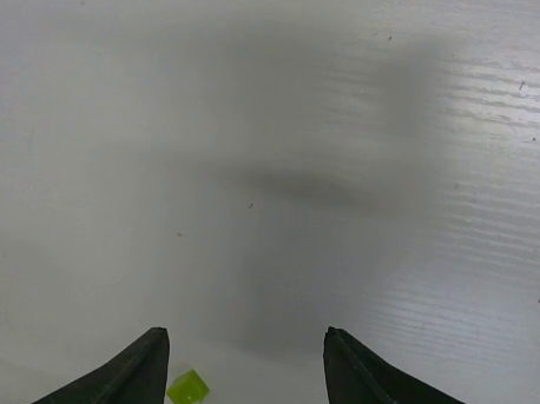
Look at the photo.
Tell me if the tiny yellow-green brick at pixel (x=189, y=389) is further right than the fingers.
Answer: No.
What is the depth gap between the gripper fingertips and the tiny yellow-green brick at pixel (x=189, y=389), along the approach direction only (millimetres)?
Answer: 38 millimetres.
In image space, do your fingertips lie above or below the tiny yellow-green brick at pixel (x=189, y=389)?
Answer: Above.
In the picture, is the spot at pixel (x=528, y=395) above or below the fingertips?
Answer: Below.
